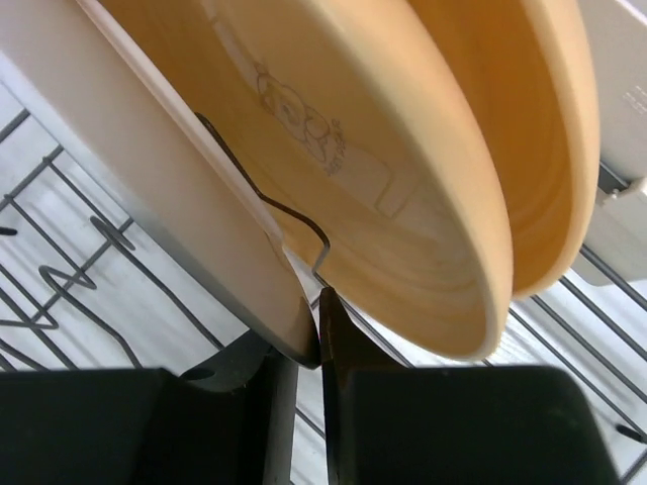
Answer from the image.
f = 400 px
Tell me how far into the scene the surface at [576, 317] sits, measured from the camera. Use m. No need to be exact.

Its depth is about 0.24 metres.

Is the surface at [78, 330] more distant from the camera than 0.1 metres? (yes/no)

yes

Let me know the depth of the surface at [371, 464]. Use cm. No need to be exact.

Somewhere near 3 centimetres.

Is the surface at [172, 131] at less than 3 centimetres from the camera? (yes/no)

no

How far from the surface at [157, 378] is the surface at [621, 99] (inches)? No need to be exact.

It comes to 6 inches.

